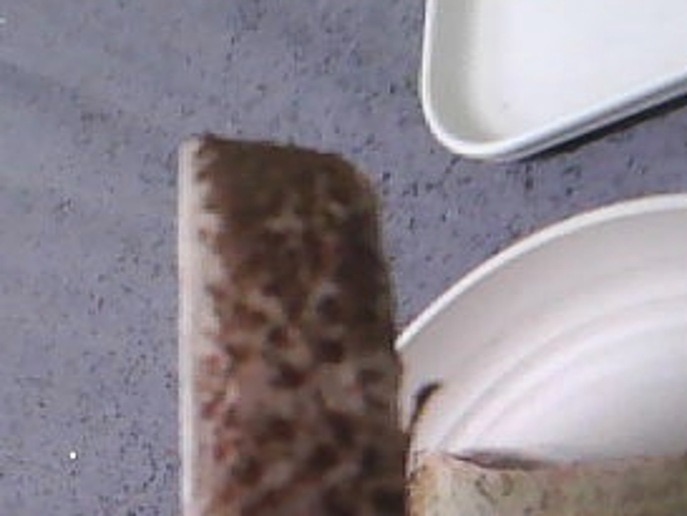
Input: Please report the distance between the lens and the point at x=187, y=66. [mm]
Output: about 478 mm
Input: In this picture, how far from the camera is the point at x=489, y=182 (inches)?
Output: about 12.4 in
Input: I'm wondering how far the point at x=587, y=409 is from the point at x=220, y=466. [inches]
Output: about 6.9 in
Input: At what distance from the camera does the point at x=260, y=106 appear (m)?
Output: about 0.421 m
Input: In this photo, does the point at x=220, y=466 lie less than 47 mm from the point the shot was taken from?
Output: no
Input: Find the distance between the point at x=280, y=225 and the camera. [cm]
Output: about 9.8 cm
